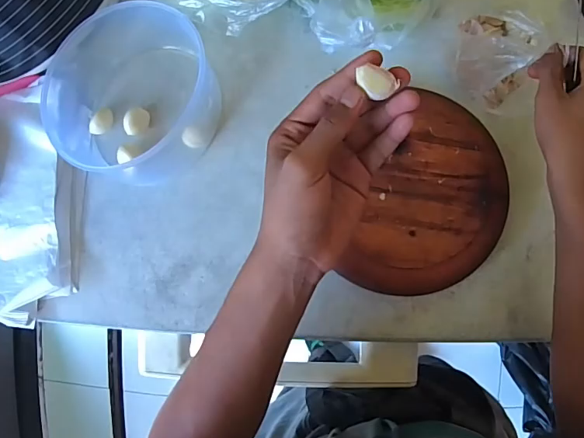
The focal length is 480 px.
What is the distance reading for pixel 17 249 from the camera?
44.2 centimetres

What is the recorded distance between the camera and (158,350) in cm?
45.5

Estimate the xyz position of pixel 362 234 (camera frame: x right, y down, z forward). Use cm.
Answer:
(6.0, 1.3, 40.2)

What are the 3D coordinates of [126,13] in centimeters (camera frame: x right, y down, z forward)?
(-18.5, -22.3, 46.4)

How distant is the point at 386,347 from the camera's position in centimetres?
44.3

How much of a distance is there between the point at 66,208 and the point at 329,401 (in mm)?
331

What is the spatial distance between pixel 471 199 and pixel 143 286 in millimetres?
314

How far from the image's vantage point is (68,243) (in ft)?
1.476

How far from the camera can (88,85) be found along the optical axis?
1.514 ft

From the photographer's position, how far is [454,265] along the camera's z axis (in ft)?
1.317

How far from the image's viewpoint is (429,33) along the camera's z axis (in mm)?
419

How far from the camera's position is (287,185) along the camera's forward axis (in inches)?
11.54

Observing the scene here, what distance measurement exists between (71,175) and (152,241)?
120 millimetres

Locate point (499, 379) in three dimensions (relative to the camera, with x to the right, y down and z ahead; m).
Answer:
(0.594, 0.463, 1.230)

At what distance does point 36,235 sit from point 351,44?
351 mm

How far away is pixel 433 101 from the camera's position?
41.5 cm

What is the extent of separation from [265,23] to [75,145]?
0.223 meters
